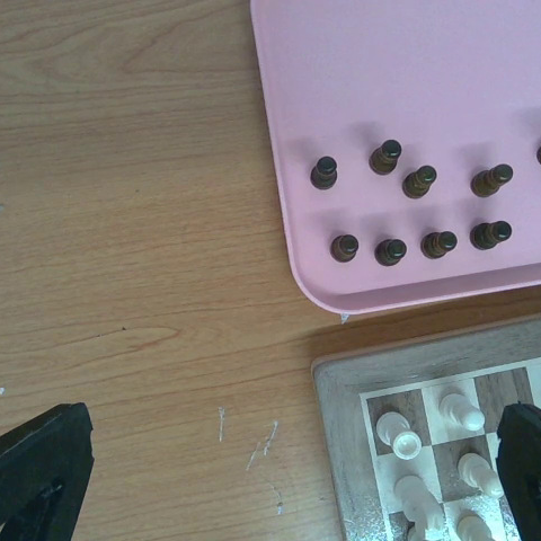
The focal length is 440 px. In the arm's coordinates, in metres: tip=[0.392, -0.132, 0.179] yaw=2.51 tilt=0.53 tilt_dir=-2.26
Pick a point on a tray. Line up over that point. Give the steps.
Tray: at (443, 68)
Where the gripper would land: (286, 358)
Error right in the picture ≈ 0.098 m
Error up in the picture ≈ 0.177 m
Picture right, in the arm's axes = (cos(yaw), sin(yaw)) = (cos(2.51), sin(2.51)) = (-0.807, 0.590)
Picture up, in the arm's axes = (-sin(yaw), cos(yaw)) = (-0.590, -0.807)
Move = error right × picture right + error up × picture up = 0.098 × (-0.807, 0.590) + 0.177 × (-0.590, -0.807) = (-0.184, -0.085) m
New position = tip + move = (0.392, -0.132) + (-0.184, -0.085) = (0.208, -0.217) m
Distance to move = √((-0.184)² + (-0.085)²) = 0.203 m
Already lined up (within 0.02 m)? 0.203 ≥ 0.02, so no
